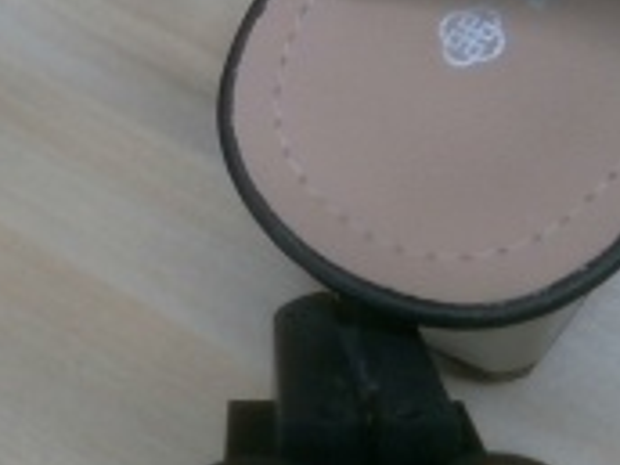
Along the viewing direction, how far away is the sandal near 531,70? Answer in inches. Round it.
Roughly 4in.
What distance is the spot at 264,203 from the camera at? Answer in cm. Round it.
I'd say 9cm.
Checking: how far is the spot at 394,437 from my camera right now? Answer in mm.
Its depth is about 76mm.
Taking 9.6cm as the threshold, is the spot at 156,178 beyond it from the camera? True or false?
True.
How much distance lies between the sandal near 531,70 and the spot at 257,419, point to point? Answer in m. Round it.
My estimate is 0.06m.
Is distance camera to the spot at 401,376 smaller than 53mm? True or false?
False.
